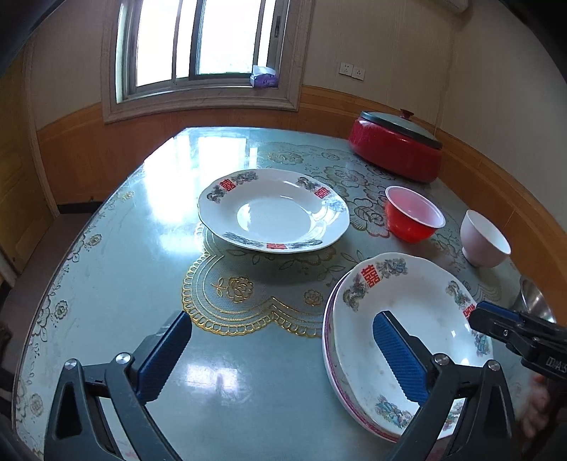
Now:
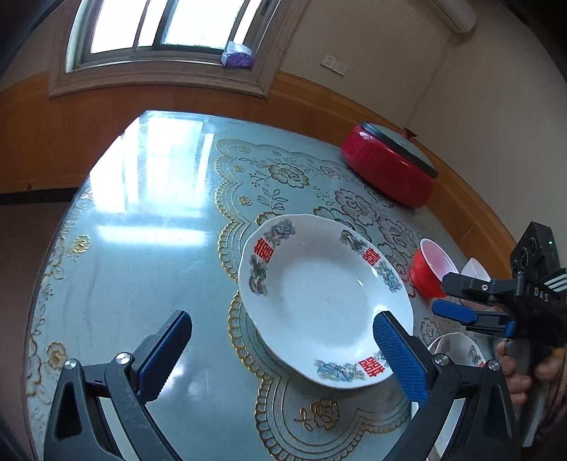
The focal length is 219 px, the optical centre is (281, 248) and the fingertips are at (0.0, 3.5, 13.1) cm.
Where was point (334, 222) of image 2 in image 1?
[294, 173]
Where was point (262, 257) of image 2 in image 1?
[225, 188]
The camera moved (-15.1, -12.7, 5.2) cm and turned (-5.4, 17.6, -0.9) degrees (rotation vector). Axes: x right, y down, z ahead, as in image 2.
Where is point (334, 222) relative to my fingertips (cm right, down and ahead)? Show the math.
In image 1: (294, 173)
Lens distortion: small
With the camera's turn undone = (294, 173) rotated by (5.4, -17.6, 0.9) degrees = (226, 146)
Shift in x = 226 − 334 = -108 px
Pixels from centre = 226 − 281 = -55 px
Depth = (focal length × move right − pixels from centre × move ahead) / shift = (219 × (-15.1) − (-55) × 5.2) / (-108) = (-3306.9 − (-286)) / (-108) = -3020.9 / (-108) = 28.0 cm
Right of the camera = (x − centre x) × depth / focal length = (334 − 281) × 28.0 / 219 = 6.8 cm
Down from the camera = (y − centre y) × depth / focal length = (222 − 248) × 28.0 / 219 = -3.3 cm
From the fingertips = (right, down, depth) − fingertips = (6.8, -3.3, 28.0) − (0.0, 3.5, 13.1) = (6.8, -6.8, 14.9) cm
Between the fingers? no
